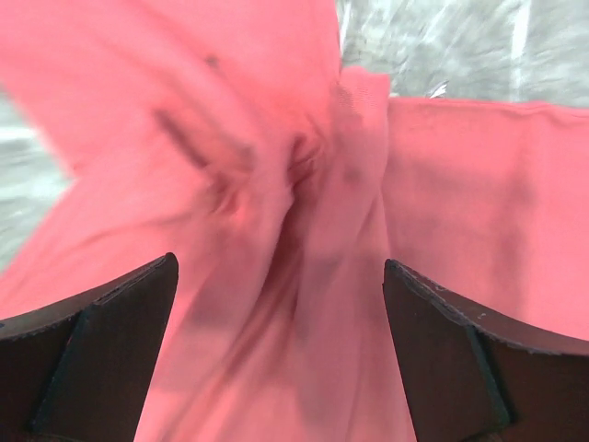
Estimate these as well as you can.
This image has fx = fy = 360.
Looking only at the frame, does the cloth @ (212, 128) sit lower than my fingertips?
no
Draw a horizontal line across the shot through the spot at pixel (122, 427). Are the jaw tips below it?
no
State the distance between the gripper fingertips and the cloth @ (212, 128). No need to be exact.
~0.08 meters
